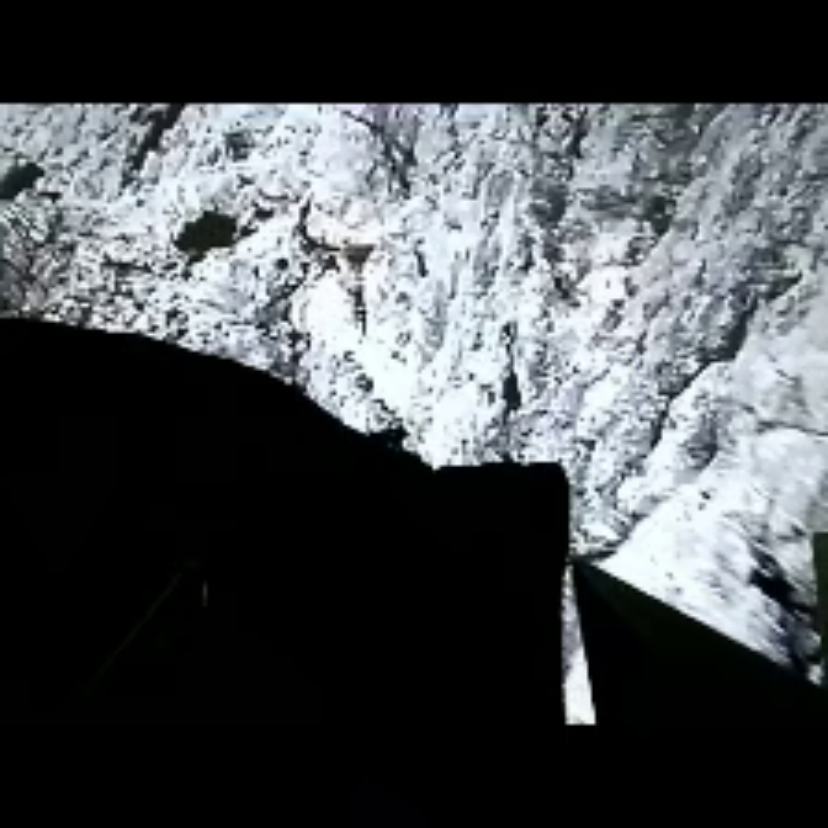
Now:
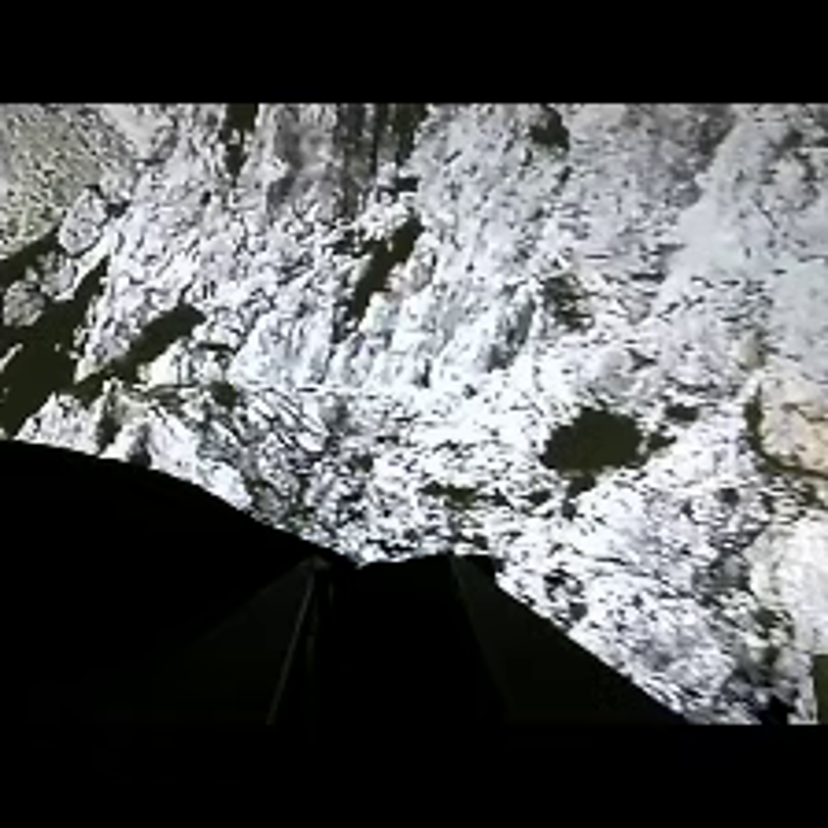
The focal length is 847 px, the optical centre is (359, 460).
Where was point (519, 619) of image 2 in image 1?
on the gripper
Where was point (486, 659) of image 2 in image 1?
on the gripper
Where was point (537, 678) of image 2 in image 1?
on the gripper
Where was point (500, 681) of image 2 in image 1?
on the gripper
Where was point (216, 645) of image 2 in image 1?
on the gripper
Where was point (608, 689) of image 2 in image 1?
on the gripper
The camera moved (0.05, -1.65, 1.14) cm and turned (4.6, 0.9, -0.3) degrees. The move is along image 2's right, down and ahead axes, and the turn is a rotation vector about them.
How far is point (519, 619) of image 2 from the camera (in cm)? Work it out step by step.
Match in image 1: it moves with the camera, so can't triangulate
Depth by eye ≈ 13.2 cm
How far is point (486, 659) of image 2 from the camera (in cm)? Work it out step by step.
Match in image 1: it moves with the camera, so can't triangulate
Depth by eye ≈ 12.4 cm
